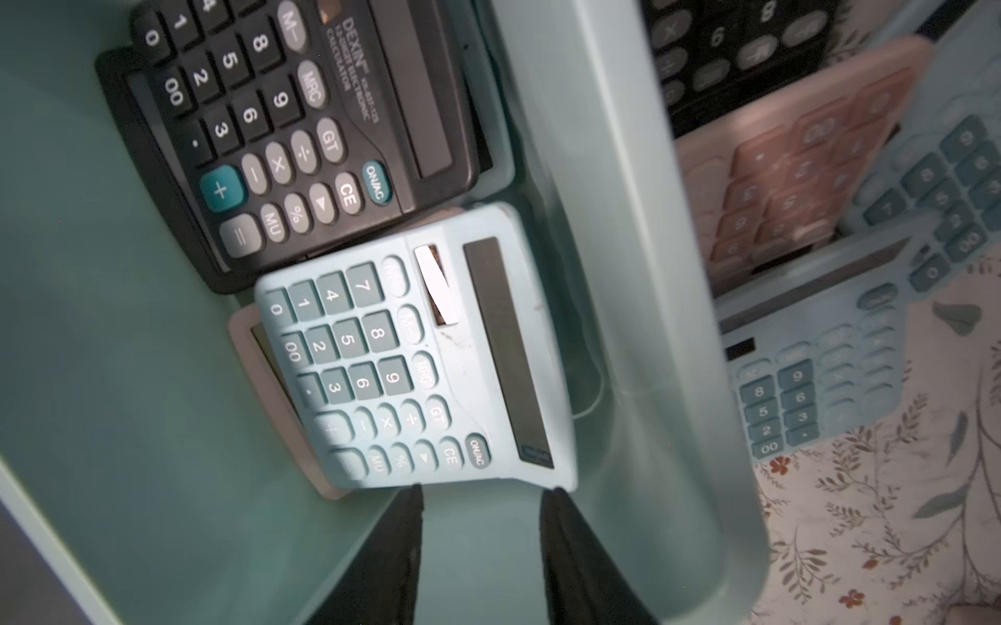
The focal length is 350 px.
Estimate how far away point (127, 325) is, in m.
0.153
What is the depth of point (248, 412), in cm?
19.6
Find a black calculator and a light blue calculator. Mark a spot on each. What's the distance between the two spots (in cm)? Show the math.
Black calculator: pixel (281, 125), depth ≈ 15.4 cm
Light blue calculator: pixel (422, 350), depth ≈ 16.4 cm
Difference in the image plane ≈ 11.1 cm
Depth difference = 16.4 − 15.4 = 1.0 cm
Distance = √(difference in the image plane² + depth difference²) = √(11.1² + 1.0²) = 11.1 cm
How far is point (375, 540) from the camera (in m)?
0.073
